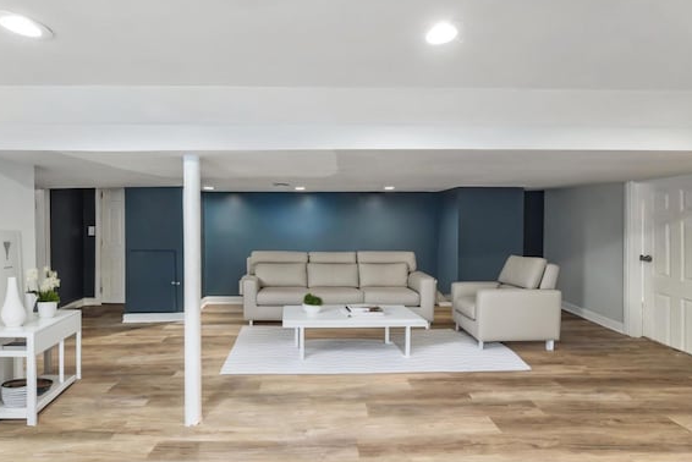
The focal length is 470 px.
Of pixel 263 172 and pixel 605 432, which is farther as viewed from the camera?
pixel 263 172

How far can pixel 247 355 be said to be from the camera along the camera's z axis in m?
4.61

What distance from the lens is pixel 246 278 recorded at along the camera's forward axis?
6.07 metres

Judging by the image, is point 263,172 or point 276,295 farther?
point 276,295

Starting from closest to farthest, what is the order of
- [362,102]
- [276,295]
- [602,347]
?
[362,102] < [602,347] < [276,295]

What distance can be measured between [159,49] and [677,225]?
17.2 feet

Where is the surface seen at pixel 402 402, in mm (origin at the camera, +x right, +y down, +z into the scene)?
(417, 1264, 3492)

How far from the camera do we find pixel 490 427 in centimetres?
309

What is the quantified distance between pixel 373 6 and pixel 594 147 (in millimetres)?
1950

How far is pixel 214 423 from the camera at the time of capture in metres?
3.12

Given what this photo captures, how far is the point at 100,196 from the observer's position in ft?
24.0

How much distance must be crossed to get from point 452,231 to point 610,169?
116 inches

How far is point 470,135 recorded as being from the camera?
9.62ft

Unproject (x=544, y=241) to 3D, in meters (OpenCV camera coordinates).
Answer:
(3.20, 0.17, 7.66)

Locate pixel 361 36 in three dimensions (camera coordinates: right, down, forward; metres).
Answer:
(0.06, -0.83, 1.99)

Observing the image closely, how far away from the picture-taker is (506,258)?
22.1ft

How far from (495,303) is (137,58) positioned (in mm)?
3912

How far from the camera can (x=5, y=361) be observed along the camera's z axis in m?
3.33

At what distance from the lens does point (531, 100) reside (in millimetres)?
2719

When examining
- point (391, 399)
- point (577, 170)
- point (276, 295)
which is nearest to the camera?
point (391, 399)

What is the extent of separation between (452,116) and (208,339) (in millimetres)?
3792

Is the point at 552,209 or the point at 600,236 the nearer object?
the point at 600,236

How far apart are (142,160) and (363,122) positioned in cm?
160
